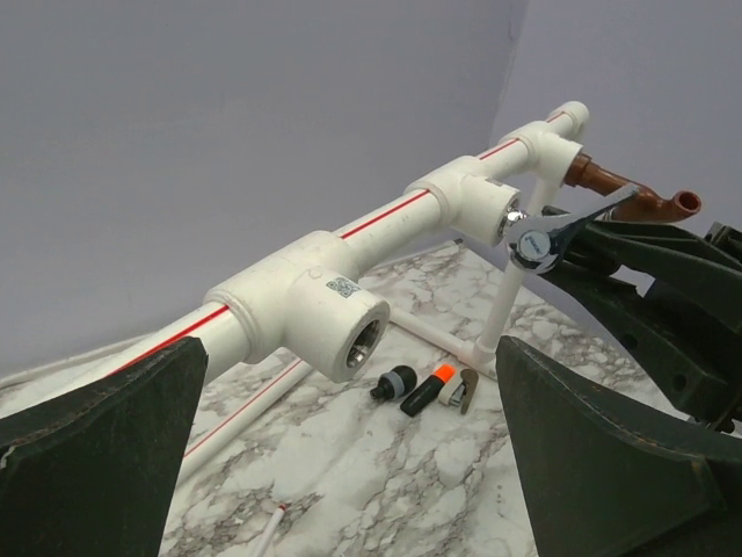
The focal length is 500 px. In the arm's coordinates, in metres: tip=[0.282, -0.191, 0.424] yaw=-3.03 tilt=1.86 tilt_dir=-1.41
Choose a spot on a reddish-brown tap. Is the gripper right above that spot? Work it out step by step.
Reddish-brown tap: at (646, 209)
Where the gripper would land: below the image
Offset right in the image ~ 0.225 m
Offset up in the image ~ 0.235 m
Image right, in the arm's axes = (cos(yaw), sin(yaw)) = (cos(-3.03), sin(-3.03)) = (-0.994, -0.111)
Image up, in the arm's axes = (-sin(yaw), cos(yaw)) = (0.111, -0.994)
Move = offset right * image right + offset up * image up = 0.225 * (-0.994, -0.111) + 0.235 * (0.111, -0.994) = (-0.198, -0.259) m
New position = tip + move = (0.282, -0.191) + (-0.198, -0.259) = (0.084, -0.450) m
Distance to move = sqrt((-0.198)**2 + (-0.259)**2) = 0.326 m
Lined up (within 0.02 m)? 0.326 >= 0.02, so no
